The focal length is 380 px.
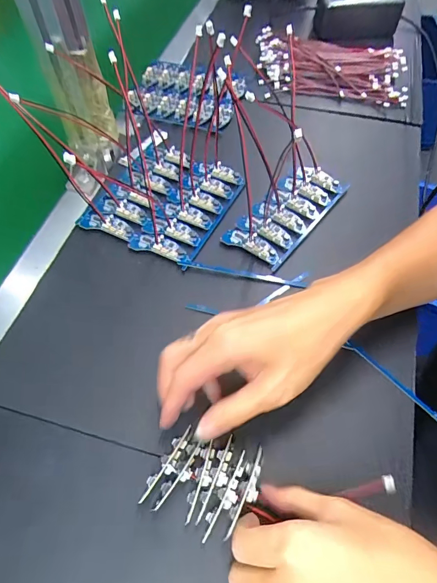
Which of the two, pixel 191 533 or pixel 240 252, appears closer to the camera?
pixel 191 533

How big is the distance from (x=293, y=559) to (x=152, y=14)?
0.87 metres

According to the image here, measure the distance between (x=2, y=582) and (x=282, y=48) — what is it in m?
0.69

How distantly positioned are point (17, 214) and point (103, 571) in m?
0.81

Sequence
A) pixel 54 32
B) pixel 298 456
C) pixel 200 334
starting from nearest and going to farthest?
pixel 200 334 < pixel 298 456 < pixel 54 32

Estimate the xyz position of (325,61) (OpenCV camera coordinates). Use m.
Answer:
(0.157, -0.336, 0.573)

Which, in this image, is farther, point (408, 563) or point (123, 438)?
point (123, 438)

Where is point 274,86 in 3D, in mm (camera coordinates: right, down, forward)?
(83, -300, 571)

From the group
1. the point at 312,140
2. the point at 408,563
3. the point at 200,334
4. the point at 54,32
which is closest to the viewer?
the point at 408,563

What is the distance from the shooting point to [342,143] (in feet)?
1.71

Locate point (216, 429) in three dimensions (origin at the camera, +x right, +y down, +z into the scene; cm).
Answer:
(-0.2, 9.4, 25.4)

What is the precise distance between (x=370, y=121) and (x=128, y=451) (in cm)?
50.8

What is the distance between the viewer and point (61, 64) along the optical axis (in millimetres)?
367

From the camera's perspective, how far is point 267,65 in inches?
22.72

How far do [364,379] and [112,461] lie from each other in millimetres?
221

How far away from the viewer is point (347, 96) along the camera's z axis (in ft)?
1.82

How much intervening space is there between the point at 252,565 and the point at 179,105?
0.52 metres

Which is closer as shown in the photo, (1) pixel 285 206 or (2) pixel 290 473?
(2) pixel 290 473

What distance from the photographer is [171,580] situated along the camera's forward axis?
0.824 feet

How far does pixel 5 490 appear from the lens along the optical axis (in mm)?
283

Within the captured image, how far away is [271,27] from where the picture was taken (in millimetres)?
605

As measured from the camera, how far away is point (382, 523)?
21.0cm

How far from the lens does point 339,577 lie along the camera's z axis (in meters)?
0.18
